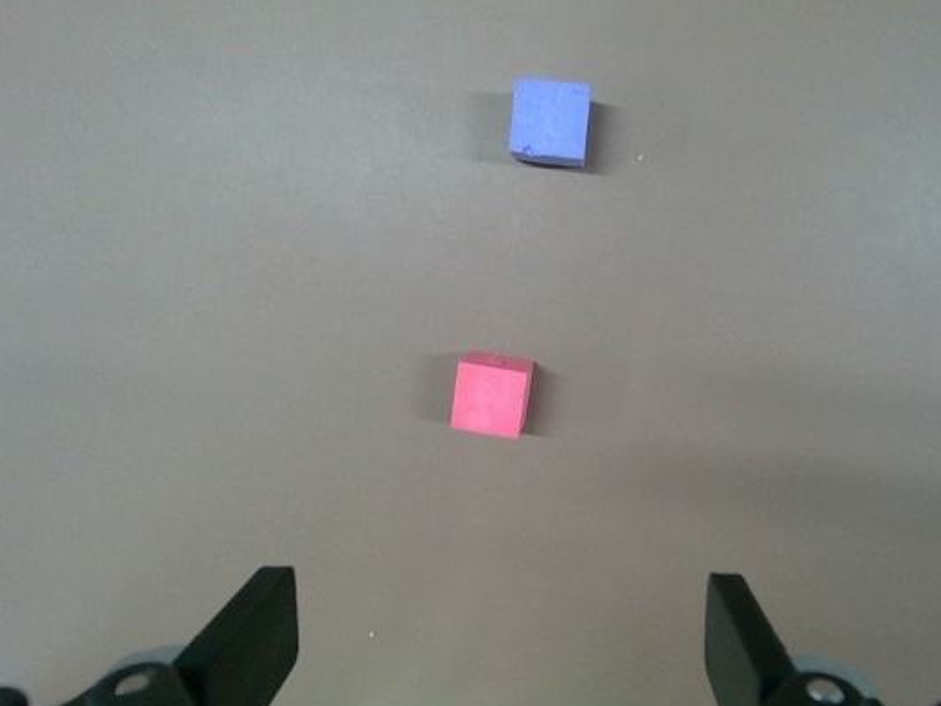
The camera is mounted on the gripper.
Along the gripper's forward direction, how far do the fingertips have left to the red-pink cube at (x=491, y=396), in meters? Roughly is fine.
0.43m

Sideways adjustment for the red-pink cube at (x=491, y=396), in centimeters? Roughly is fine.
4cm to the left

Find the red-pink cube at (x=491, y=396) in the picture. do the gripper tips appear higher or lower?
lower

